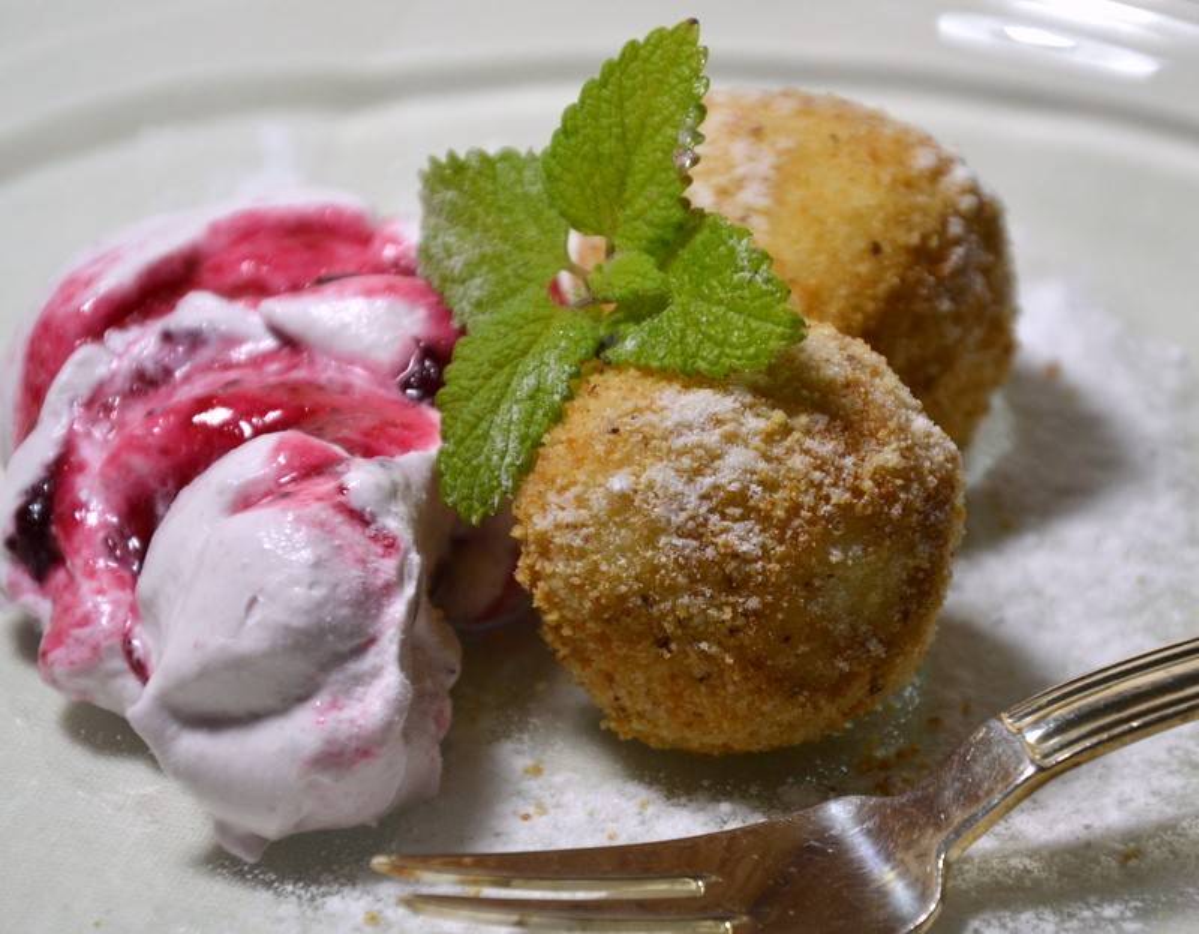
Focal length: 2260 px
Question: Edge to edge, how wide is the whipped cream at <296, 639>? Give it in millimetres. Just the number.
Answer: 42

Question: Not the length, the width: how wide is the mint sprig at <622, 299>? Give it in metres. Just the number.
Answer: 0.044

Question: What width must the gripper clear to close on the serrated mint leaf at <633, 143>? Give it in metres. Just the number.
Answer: 0.015

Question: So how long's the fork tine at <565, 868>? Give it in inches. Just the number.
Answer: 1.4

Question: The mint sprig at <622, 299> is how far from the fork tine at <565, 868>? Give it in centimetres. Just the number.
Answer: 6.4

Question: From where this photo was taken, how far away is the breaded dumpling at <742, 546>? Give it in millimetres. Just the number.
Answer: 238

